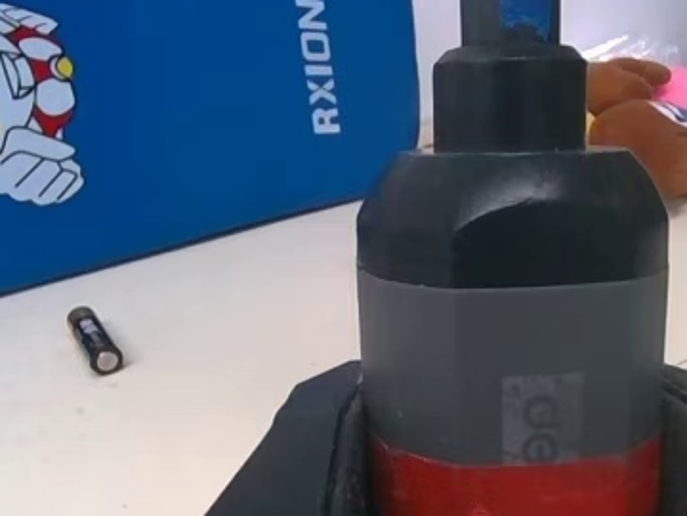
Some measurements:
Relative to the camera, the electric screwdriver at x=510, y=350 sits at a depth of seventy millimetres.
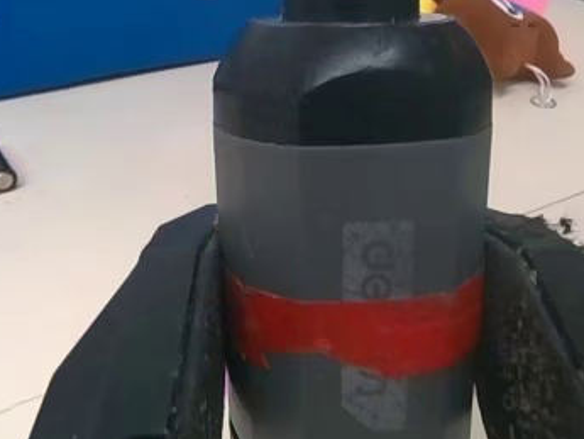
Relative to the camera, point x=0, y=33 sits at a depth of three hundred seventy-eight millimetres.
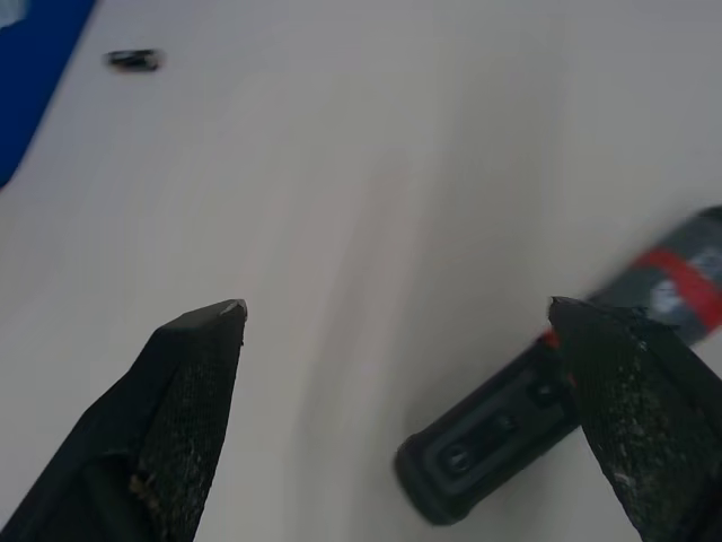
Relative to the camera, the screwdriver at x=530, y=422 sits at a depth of one hundred fifty-four millimetres.
